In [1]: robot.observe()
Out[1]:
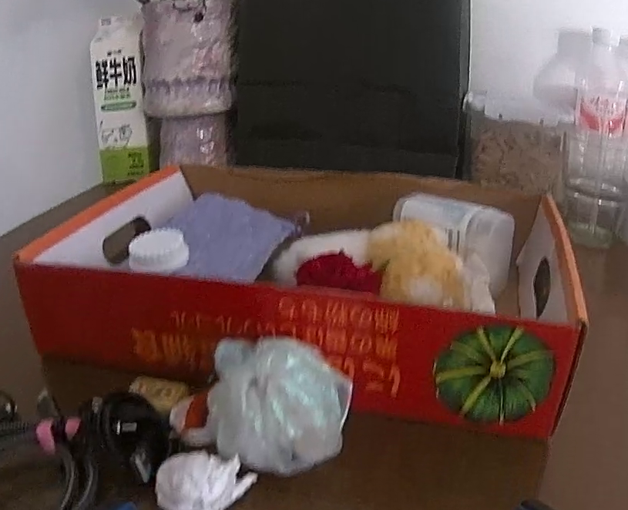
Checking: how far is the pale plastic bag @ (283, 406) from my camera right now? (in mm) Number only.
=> 234
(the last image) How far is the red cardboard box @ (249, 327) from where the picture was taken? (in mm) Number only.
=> 290
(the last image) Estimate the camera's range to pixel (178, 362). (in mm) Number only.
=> 316
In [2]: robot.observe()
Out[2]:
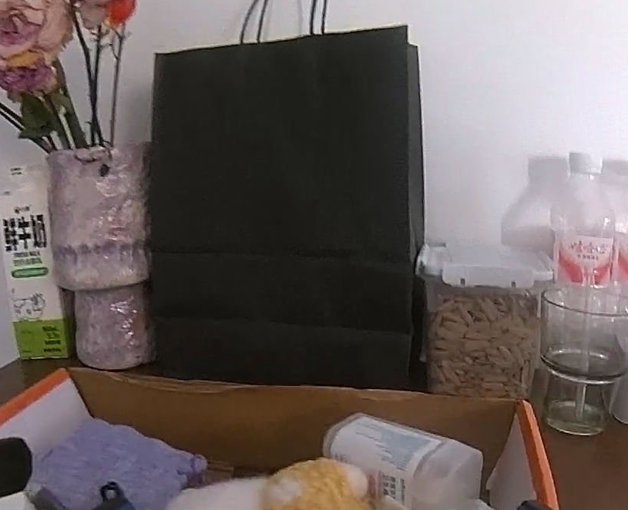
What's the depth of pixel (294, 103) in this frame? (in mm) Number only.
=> 496
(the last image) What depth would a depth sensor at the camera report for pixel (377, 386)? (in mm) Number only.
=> 501
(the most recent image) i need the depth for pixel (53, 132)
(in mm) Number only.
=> 575
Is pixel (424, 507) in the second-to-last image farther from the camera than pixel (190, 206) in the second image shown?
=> No.
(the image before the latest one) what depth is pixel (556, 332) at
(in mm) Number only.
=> 244
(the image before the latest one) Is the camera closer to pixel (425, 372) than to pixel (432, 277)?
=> Yes.
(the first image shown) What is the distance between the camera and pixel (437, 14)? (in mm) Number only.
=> 546
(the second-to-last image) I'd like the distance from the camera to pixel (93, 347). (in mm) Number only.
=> 333
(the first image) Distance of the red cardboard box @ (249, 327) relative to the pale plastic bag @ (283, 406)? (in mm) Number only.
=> 65
